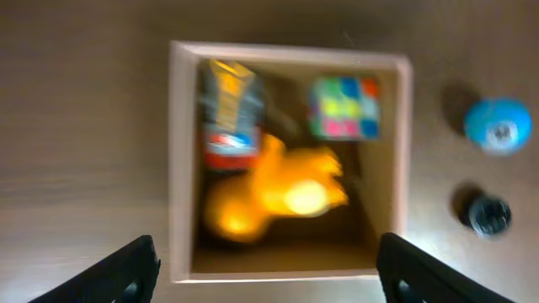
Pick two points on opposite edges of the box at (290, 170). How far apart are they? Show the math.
Physical span ≈ 19.0 cm
Edge pixels: (290, 47), (290, 279)
Span in pixels = 279 - 47 = 232 px
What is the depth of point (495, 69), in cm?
34.3
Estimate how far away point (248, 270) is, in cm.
22.7
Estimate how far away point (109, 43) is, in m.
0.295
